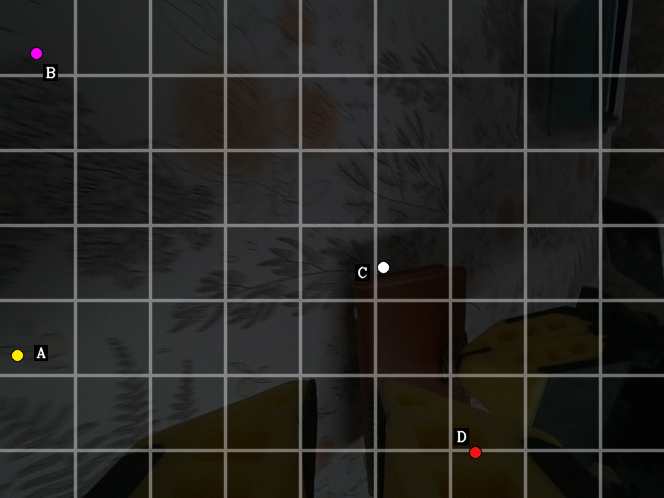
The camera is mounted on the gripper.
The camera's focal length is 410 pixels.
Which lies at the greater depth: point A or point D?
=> Point A
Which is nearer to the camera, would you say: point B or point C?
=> Point B
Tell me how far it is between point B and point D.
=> 13.9 cm
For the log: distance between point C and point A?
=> 16.1 cm
